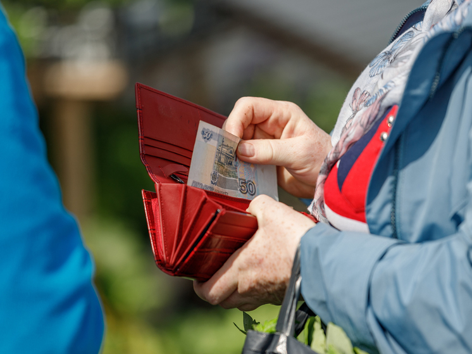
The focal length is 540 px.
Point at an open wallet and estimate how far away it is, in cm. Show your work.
Pixel: (177, 202)
Opposite edges: (154, 88), (209, 277)
Size in the image = √((209 − 154)² + (277 − 88)²) = 197 px
True size ≈ 17.2 cm
Distance from the camera = focal length × true size ÷ size in the image = 540 × 17.2 ÷ 197 = 47.1 cm
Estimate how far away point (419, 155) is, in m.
0.415
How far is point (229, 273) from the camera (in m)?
0.489
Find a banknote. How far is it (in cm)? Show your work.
Pixel: (228, 166)
Opposite edges: (194, 145), (278, 199)
Size in the image = √((278 − 194)² + (199 − 145)²) = 100 px
True size ≈ 9.9 cm
Distance from the camera = focal length × true size ÷ size in the image = 540 × 9.9 ÷ 100 = 53.5 cm
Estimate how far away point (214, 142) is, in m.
0.529
